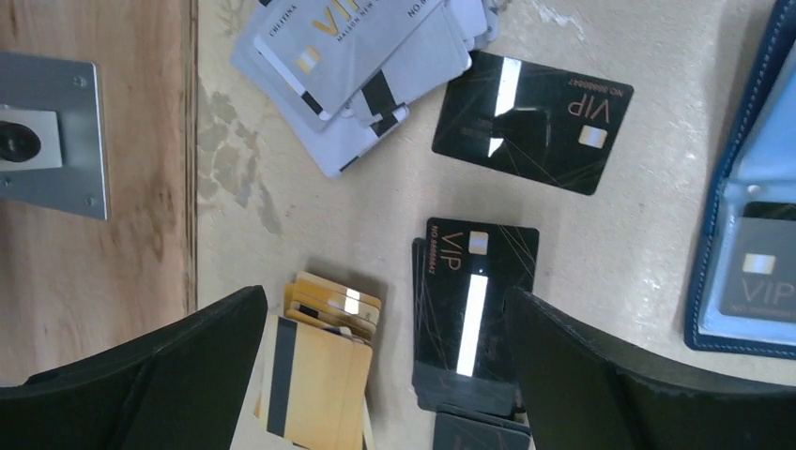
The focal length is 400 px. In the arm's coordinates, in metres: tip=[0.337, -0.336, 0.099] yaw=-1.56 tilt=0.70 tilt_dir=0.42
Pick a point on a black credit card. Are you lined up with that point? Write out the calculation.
Black credit card: at (479, 253)
Where the gripper would land if it went straight down: (424, 253)
Error right in the image ≈ 0.027 m
Error up in the image ≈ 0.002 m
Image right, in the arm's axes = (cos(yaw), sin(yaw)) = (cos(-1.56), sin(-1.56)) = (0.011, -1.000)
Image up, in the arm's axes = (-sin(yaw), cos(yaw)) = (1.000, 0.011)
Move = error right × image right + error up × image up = 0.027 × (0.011, -1.000) + 0.002 × (1.000, 0.011) = (0.002, -0.027) m
Goal = tip + move = (0.337, -0.336) + (0.002, -0.027) = (0.339, -0.363) m
Length of the move = √(0.002² + (-0.027)²) = 0.027 m
Lined up (within 0.02 m)? 0.027 ≥ 0.02, so no
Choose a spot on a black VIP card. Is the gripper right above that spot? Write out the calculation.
Black VIP card: at (531, 116)
Where the gripper would land if it went straight down: (424, 253)
Error right in the image ≈ 0.047 m
Error up in the image ≈ 0.068 m
Image right, in the arm's axes = (cos(yaw), sin(yaw)) = (cos(-1.56), sin(-1.56)) = (0.011, -1.000)
Image up, in the arm's axes = (-sin(yaw), cos(yaw)) = (1.000, 0.011)
Move = error right × image right + error up × image up = 0.047 × (0.011, -1.000) + 0.068 × (1.000, 0.011) = (0.069, -0.046) m
Goal = tip + move = (0.337, -0.336) + (0.069, -0.046) = (0.406, -0.382) m
Length of the move = √(0.069² + (-0.046)²) = 0.083 m
Lined up (within 0.02 m)? 0.083 ≥ 0.02, so no
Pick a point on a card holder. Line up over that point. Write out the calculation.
Card holder: at (742, 290)
Where the gripper would land if it went straight down: (424, 253)
Error right in the image ≈ 0.144 m
Error up in the image ≈ -0.009 m
Image right, in the arm's axes = (cos(yaw), sin(yaw)) = (cos(-1.56), sin(-1.56)) = (0.011, -1.000)
Image up, in the arm's axes = (-sin(yaw), cos(yaw)) = (1.000, 0.011)
Move = error right × image right + error up × image up = 0.144 × (0.011, -1.000) + (-0.009) × (1.000, 0.011) = (-0.007, -0.144) m
Goal = tip + move = (0.337, -0.336) + (-0.007, -0.144) = (0.330, -0.480) m
Length of the move = √((-0.007)² + (-0.144)²) = 0.144 m
Lined up before the move (within 0.02 m)? 0.144 ≥ 0.02, so no
